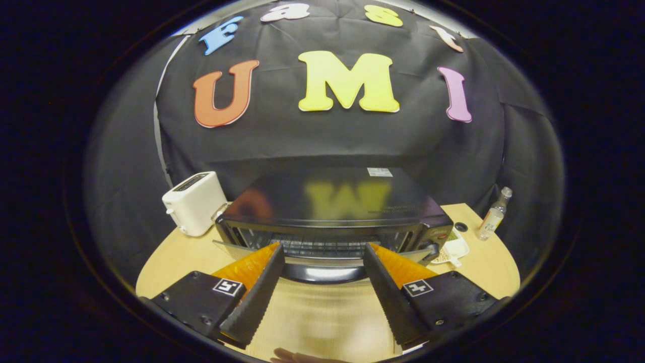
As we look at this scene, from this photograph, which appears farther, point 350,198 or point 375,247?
point 350,198

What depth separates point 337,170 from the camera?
1.167 ft

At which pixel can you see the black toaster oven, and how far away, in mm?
(332, 201), 232 mm

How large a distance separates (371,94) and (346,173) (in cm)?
37.2

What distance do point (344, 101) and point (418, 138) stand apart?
30.8cm

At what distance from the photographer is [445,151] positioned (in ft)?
1.719

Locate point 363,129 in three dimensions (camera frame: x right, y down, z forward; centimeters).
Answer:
(12.2, -21.1, 51.4)

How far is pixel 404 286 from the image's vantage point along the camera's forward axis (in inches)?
2.51

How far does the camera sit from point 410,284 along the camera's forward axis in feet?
0.210

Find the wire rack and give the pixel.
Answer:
(322,245)

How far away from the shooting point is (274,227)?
7.28 inches

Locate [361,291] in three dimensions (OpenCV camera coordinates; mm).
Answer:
(69, 247, 248)

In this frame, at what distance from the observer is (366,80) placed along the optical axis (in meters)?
0.441

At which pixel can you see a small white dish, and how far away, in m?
(456, 248), 0.295 m

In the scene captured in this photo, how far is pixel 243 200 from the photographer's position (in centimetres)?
23.6

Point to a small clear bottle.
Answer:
(494, 217)

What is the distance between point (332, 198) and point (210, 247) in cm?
41.1

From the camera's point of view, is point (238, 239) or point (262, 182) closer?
point (238, 239)

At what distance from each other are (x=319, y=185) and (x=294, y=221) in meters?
0.108

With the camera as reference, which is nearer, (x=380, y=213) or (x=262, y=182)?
(x=380, y=213)

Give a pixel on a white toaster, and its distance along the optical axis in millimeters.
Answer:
(194, 201), 357 millimeters

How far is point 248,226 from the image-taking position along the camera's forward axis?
0.615ft
